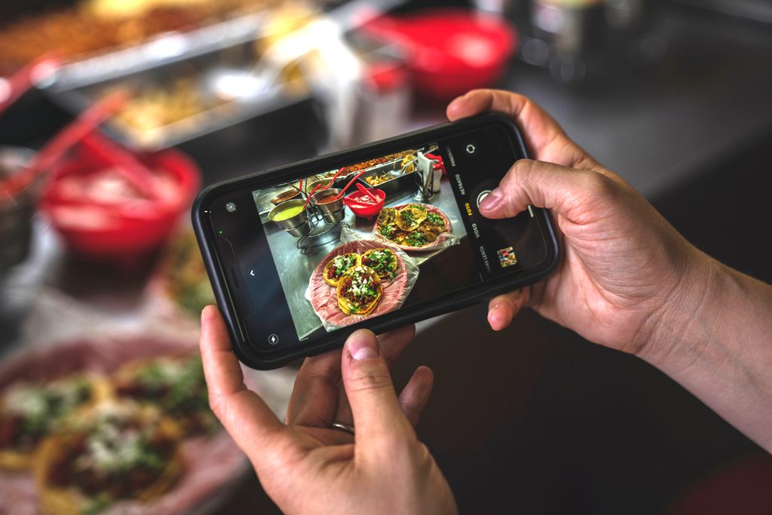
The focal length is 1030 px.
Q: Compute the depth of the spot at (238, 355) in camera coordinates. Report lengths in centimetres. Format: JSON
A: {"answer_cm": 43.2}
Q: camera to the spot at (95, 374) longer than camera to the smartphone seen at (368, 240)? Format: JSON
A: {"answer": true}
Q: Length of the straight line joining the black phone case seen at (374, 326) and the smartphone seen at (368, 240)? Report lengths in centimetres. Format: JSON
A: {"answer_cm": 3.7}
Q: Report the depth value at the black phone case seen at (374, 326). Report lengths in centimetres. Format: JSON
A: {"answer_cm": 44.0}
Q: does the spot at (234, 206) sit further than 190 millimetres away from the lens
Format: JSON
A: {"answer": true}
